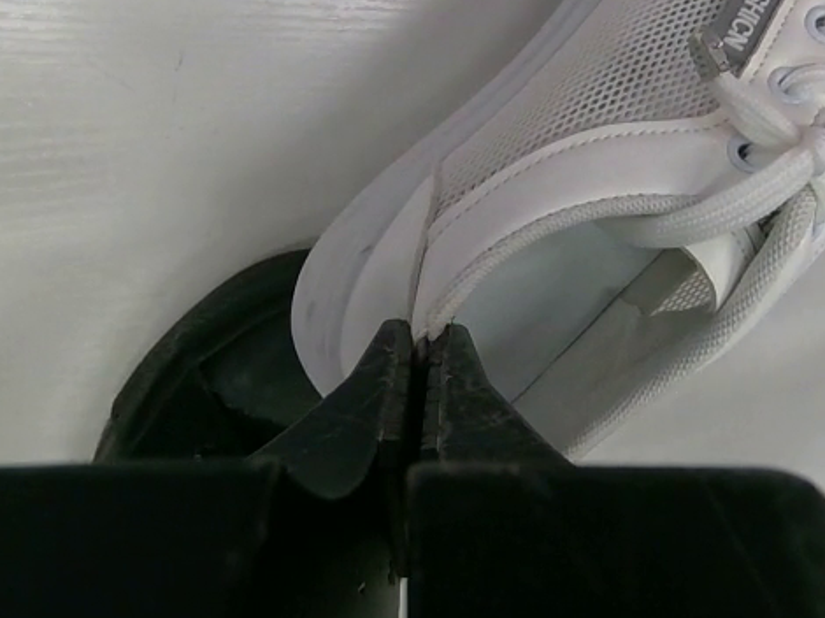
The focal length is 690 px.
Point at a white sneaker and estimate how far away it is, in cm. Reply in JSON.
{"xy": [611, 215], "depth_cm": 13.6}
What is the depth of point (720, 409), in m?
0.356
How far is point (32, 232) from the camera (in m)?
0.205
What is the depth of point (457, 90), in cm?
24.3
